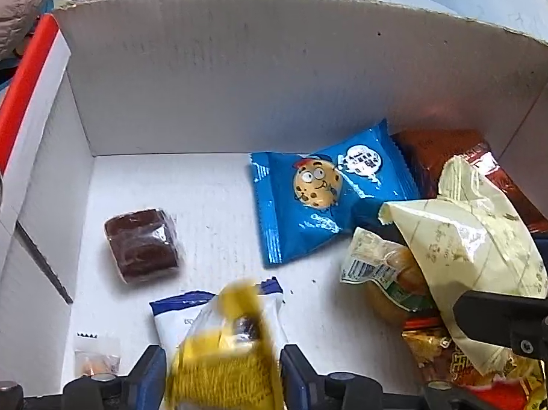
### To carry the yellow snack packet at (227, 371) over to the brown wrapped cake at (141, 253), should the arm head toward the right side of the frame? Answer in JSON.
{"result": "no"}

### After a 180-degree roll of the camera about its lens axis, is the yellow snack packet at (227, 371) pictured to the left or right of the brown wrapped cake at (141, 253)? Answer in JSON.
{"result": "left"}

### If a cord tied at the lens exactly reached the brown wrapped cake at (141, 253), would it be too short for the yellow snack packet at (227, 371)? Answer in JSON.
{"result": "no"}

### Suppose the blue cookie packet at (323, 196) and the yellow snack packet at (227, 371) traded spots. Would the blue cookie packet at (323, 196) then be farther from the camera than the yellow snack packet at (227, 371)? Answer in JSON.
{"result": "no"}

### Calling sorted(objects, key=lambda o: o.y) on pixel coordinates with y pointing down, which is last, the yellow snack packet at (227, 371) or the blue cookie packet at (323, 196)? Answer in JSON.
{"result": "the yellow snack packet"}

